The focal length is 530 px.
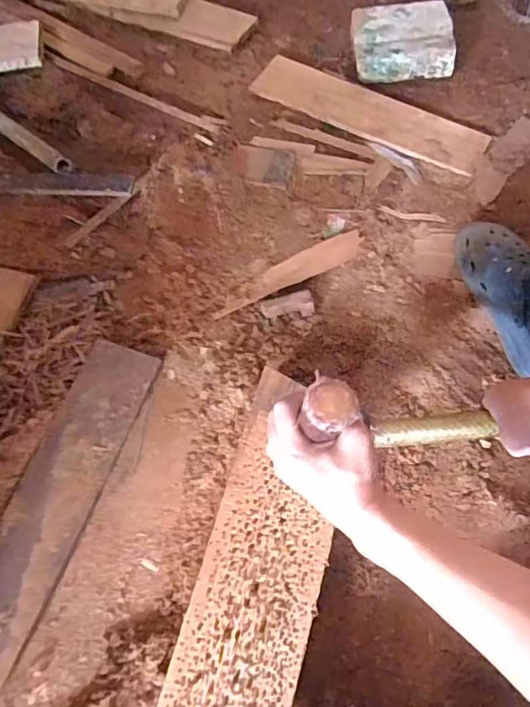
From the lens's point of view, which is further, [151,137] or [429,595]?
[151,137]

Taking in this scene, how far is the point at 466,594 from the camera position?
1.067 feet

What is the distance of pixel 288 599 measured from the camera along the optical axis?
53.4 centimetres

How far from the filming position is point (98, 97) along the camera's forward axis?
3.160 feet

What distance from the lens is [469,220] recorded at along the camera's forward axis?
773 millimetres

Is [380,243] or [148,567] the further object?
[380,243]

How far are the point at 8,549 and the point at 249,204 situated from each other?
55.0 cm

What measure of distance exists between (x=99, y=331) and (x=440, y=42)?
72.6 centimetres

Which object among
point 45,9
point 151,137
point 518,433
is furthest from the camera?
point 45,9

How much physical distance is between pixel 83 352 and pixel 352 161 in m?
0.486

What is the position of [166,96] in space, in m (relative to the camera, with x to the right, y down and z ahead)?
(-0.156, -0.445, 0.956)

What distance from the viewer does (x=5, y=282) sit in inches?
32.04

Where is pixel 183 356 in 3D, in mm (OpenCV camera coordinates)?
(-95, 4, 718)

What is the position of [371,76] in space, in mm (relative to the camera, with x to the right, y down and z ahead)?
(195, -486, 900)

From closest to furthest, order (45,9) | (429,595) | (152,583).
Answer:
(429,595) < (152,583) < (45,9)

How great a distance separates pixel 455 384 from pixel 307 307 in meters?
0.229

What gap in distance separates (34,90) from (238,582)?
2.861 ft

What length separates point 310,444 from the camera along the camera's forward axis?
1.290 feet

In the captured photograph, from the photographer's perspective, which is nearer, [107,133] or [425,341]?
[425,341]

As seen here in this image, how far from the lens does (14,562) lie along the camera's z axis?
2.038 feet

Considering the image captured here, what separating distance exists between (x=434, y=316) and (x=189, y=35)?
690 millimetres

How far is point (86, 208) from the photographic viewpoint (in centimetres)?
85.3

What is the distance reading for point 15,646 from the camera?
0.593 meters
